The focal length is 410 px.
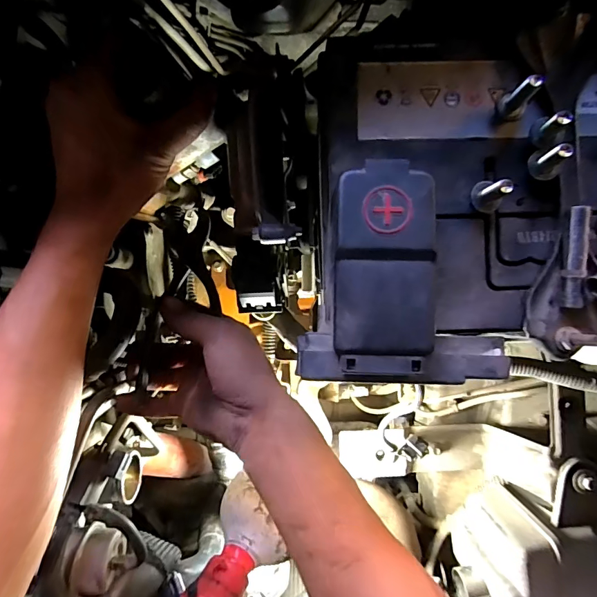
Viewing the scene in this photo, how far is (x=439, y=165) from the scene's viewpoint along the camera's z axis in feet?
0.725

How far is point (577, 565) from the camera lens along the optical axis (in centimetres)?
38.9

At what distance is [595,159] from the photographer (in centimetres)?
22.1

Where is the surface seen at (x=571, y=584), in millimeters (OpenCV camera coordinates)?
(259, 271, 388)

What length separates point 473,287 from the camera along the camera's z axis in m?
0.220

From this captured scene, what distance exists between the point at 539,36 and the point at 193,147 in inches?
8.83

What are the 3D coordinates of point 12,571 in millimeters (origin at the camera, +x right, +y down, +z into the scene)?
(-144, 137, 206)

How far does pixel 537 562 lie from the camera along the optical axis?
15.32 inches

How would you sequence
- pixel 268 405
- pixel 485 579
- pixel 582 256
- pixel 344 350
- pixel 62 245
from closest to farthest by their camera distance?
pixel 344 350
pixel 582 256
pixel 62 245
pixel 268 405
pixel 485 579

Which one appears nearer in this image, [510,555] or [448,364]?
[448,364]

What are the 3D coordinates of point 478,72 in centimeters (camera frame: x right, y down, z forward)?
(9.7, -12.2, 22.2)

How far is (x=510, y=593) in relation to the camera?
0.403 meters

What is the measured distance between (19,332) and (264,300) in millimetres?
155

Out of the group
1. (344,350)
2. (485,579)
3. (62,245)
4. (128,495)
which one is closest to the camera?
(344,350)

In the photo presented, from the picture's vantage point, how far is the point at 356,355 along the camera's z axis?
0.184 meters

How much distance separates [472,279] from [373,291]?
71mm

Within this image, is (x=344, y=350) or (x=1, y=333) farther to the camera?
(x=1, y=333)

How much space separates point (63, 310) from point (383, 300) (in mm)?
185

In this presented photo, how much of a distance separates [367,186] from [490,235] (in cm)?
8.4

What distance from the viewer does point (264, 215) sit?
0.257 m

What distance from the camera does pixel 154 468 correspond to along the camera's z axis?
19.04 inches

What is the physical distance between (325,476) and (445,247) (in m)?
0.161

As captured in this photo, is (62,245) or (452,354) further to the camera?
(62,245)
